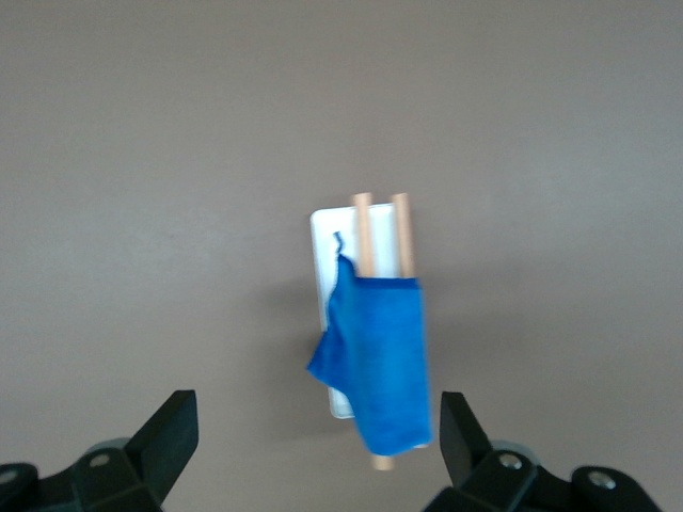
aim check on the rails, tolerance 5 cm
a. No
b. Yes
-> a
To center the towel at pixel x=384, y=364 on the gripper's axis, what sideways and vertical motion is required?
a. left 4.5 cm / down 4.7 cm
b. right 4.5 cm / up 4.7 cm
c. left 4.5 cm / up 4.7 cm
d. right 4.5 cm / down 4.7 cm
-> d
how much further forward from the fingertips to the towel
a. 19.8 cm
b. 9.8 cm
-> a
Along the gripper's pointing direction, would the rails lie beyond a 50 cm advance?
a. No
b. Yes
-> a
